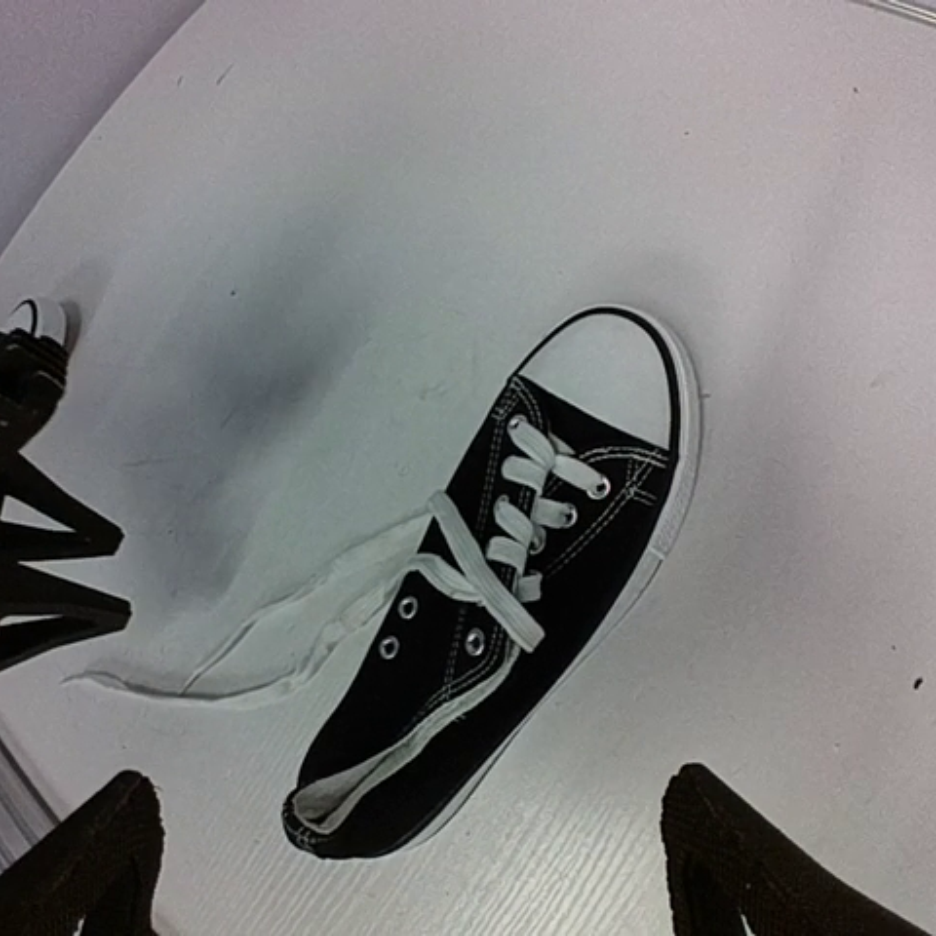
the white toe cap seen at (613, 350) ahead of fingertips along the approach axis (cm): 19
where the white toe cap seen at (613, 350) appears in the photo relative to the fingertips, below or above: above
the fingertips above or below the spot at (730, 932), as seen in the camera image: above
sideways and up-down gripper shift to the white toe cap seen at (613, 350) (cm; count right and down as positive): 8, -2
